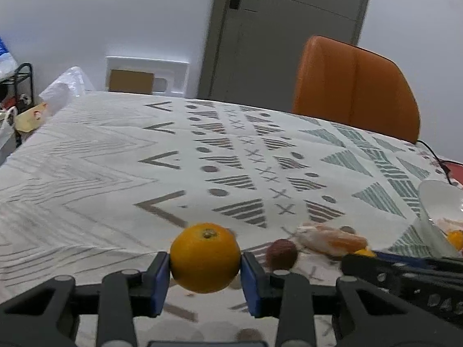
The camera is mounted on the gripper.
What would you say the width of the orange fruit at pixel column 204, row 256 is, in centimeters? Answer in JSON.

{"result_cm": 3.2}

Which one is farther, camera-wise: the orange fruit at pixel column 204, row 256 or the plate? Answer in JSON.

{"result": "plate"}

